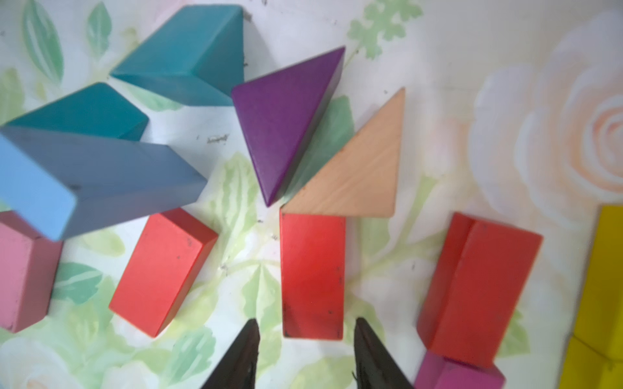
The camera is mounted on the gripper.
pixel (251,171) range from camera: 11.0 centimeters.
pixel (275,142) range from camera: 7.8 centimeters.
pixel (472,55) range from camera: 9.2 centimeters.
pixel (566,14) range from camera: 8.7 centimeters.
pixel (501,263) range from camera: 9.0 centimeters.
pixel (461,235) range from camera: 9.4 centimeters.
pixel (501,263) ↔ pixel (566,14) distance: 9.6 centimeters.
